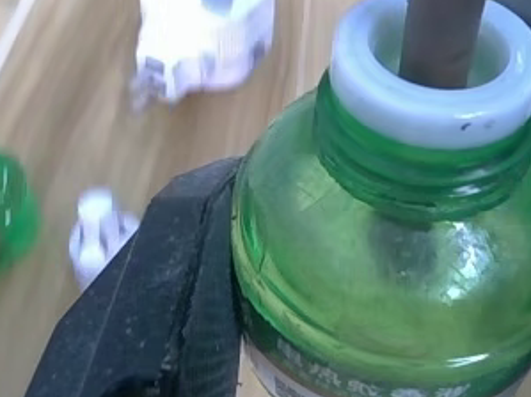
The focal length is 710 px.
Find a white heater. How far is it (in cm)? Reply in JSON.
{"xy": [206, 29], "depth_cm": 31.2}
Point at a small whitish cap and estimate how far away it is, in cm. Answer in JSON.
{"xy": [102, 233], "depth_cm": 26.1}
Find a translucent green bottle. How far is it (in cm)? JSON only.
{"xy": [391, 266], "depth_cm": 7.3}
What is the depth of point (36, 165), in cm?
28.9
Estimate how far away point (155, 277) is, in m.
0.07
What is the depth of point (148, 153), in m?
0.30
